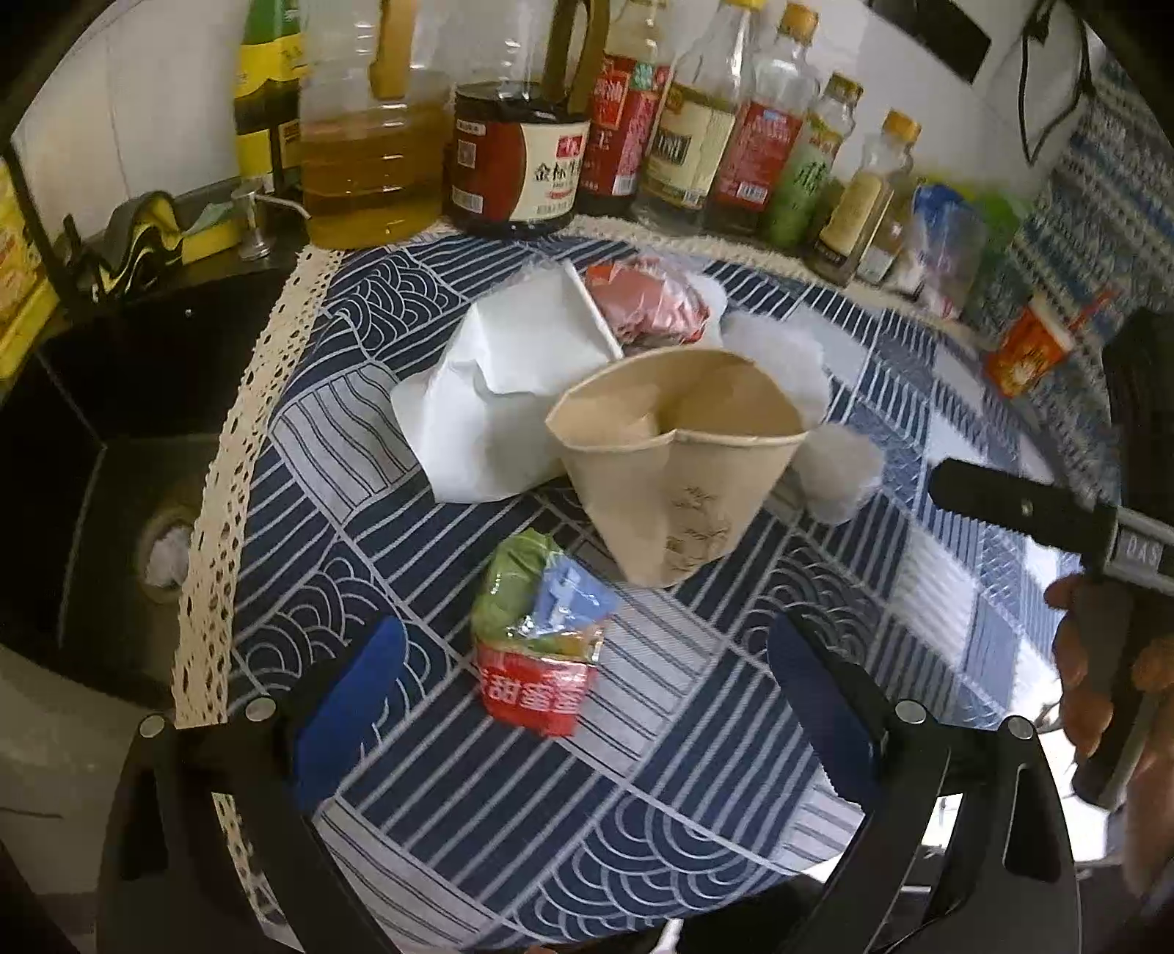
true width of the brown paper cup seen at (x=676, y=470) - 8.0 cm
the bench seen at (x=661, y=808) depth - 14.0 cm
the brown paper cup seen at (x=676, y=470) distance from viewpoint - 13.7 cm
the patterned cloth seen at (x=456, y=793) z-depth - 13.0 cm
